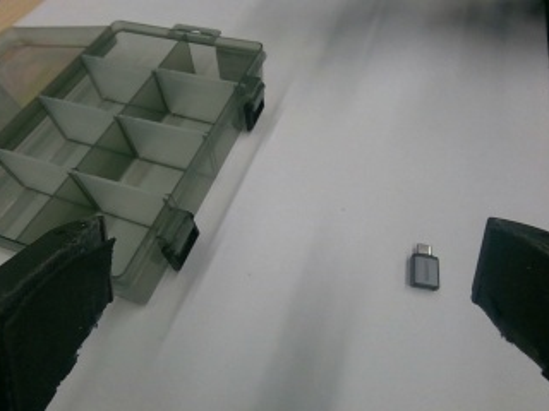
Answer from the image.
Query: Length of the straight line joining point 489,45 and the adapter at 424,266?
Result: Roughly 24.0 cm.
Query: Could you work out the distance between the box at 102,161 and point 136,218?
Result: Roughly 4.2 cm.
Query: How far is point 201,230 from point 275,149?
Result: Roughly 8.1 cm.
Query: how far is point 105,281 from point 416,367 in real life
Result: Roughly 16.8 cm.
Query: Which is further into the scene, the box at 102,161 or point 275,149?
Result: Point 275,149.
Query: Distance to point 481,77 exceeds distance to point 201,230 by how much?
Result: Roughly 7.6 cm.
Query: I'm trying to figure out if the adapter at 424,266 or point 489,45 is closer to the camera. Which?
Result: The adapter at 424,266.
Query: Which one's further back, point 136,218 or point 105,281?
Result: Point 136,218.
